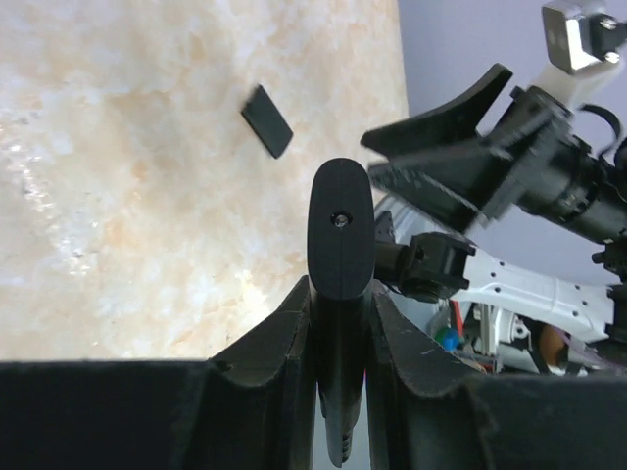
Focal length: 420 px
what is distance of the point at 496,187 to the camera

Roughly 10.5 inches.

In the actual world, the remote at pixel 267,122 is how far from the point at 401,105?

Roughly 14.0 inches.

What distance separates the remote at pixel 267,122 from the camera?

Roughly 16.5 inches.

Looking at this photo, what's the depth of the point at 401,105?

Roughly 27.5 inches.

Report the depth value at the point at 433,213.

Roughly 11.2 inches.

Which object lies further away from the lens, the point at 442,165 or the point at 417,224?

The point at 417,224.

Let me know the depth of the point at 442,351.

Roughly 3.5 inches.

